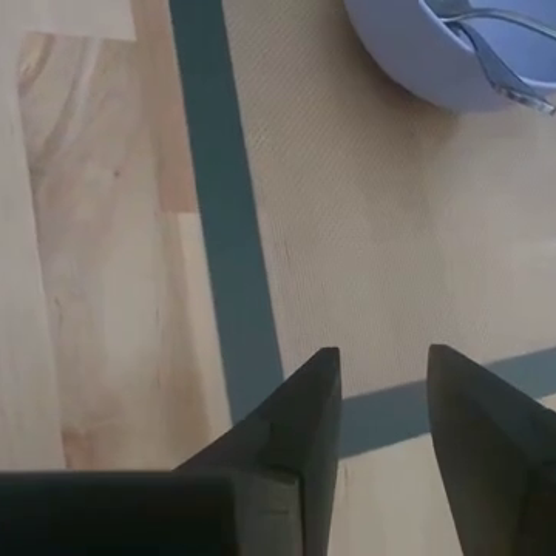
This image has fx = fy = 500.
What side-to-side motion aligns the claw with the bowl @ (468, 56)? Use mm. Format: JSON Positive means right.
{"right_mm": 40}
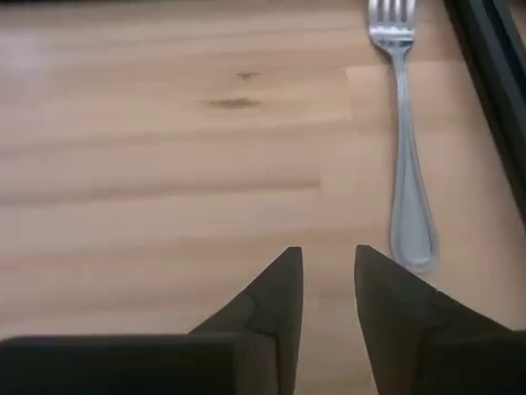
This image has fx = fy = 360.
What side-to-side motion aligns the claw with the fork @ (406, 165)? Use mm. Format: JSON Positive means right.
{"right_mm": 43}
